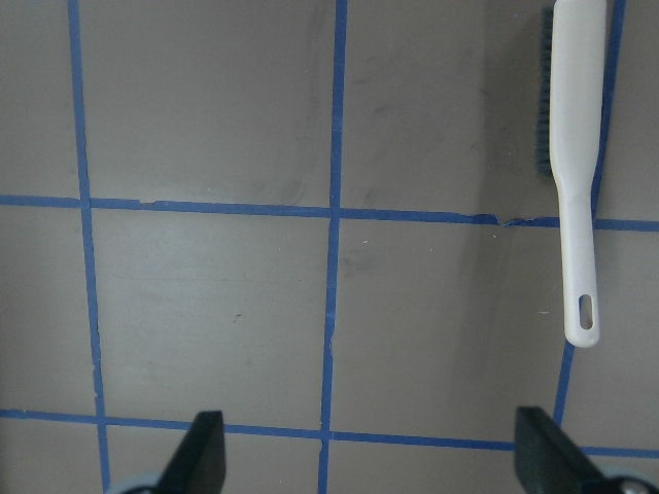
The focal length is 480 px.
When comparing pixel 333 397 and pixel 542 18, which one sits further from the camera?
pixel 333 397

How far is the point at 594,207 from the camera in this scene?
1.452 feet

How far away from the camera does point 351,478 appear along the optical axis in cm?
51.9

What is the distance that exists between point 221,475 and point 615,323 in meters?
0.447

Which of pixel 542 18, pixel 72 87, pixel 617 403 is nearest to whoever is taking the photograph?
pixel 542 18

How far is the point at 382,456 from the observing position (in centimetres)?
51.1

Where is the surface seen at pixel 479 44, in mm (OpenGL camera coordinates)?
(126, 175, -418)

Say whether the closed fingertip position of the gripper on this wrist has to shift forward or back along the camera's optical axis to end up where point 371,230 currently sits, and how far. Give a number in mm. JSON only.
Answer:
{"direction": "forward", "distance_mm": 300}

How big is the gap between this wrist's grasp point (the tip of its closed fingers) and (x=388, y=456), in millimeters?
392

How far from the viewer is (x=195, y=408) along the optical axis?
0.512 meters

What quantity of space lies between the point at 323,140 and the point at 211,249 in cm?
15.4

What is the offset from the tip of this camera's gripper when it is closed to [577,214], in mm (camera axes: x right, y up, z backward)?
(184, 84, -224)

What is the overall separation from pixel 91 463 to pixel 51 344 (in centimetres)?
14.7

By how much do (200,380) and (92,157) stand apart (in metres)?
0.250

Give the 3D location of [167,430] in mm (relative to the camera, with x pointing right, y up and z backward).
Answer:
(-184, -205, -521)

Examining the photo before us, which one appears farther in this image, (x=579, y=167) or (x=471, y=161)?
(x=471, y=161)

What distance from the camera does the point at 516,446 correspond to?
0.146 meters

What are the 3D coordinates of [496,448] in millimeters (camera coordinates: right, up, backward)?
(170, -216, -502)

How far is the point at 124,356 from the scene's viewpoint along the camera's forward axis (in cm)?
50.4

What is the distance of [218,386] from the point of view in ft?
1.657

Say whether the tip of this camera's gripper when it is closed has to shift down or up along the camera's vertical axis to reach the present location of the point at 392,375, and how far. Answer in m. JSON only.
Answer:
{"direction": "down", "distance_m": 0.075}

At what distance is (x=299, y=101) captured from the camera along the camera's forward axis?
43.7 cm

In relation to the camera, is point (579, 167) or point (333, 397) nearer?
point (579, 167)

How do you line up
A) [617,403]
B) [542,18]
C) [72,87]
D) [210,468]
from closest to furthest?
[210,468] → [542,18] → [72,87] → [617,403]

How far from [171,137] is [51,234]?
6.36 inches

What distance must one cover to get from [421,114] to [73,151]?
33.4 centimetres

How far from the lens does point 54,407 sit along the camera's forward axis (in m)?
0.523
